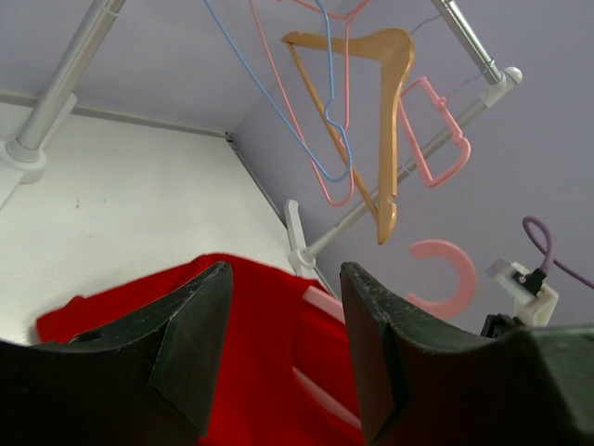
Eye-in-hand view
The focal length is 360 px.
Operator: Point column 148, row 414 from the t-shirt at column 260, row 372, distance, in cm? Just the number. (Use 'unknown' if it's out of view.)
Robot: 36.3
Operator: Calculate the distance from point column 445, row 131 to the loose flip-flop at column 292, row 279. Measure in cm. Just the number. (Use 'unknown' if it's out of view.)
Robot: unknown
Operator: Is the camera closer to point column 248, row 400 than to point column 129, row 59? Yes or no?
Robot: Yes.
